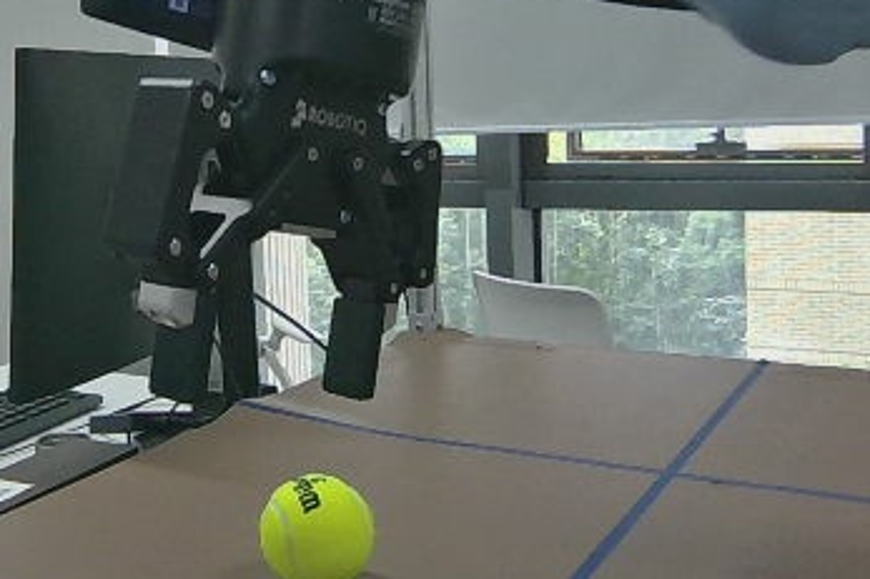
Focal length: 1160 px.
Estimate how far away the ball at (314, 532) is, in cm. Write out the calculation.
Actual size ≈ 6.8 cm
Edge pixels: (259, 532), (374, 532)
Size in the image = 374 − 259 = 115 px
Distance from the camera = focal length × actual size / size in the image = 1160 × 6.8 / 115 = 68.6 cm
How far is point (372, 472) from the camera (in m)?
0.907
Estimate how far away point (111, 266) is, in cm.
114.2
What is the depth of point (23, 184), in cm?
101.6
